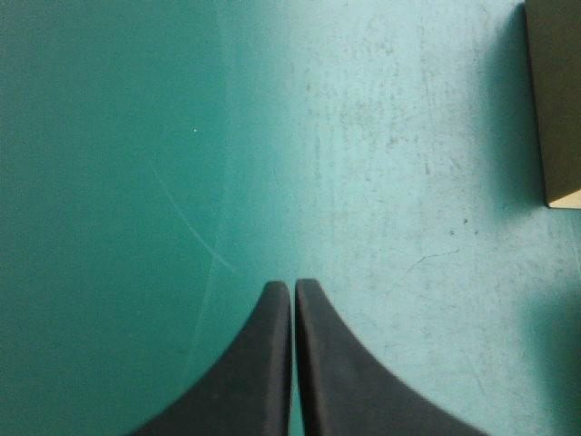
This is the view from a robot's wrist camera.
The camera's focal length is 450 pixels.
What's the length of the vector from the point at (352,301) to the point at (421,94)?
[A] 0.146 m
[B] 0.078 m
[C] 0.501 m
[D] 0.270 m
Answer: A
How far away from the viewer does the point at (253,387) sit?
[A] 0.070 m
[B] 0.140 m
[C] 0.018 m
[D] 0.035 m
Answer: A
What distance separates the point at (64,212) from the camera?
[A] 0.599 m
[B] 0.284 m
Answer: B
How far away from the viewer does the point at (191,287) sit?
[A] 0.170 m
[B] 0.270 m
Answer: B
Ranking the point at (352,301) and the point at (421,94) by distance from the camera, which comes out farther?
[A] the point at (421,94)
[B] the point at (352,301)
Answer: A
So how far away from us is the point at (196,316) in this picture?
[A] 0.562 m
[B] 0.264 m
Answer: B
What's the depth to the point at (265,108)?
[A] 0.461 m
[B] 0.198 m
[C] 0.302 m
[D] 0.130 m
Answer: C
